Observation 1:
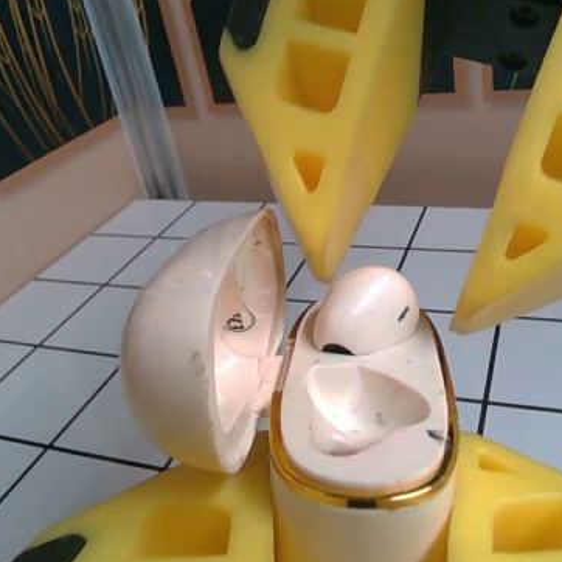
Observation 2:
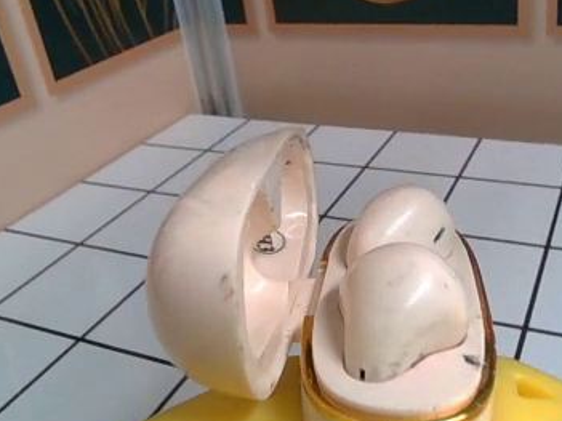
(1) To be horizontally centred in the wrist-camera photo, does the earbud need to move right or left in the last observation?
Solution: Left.
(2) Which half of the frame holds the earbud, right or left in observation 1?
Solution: Right.
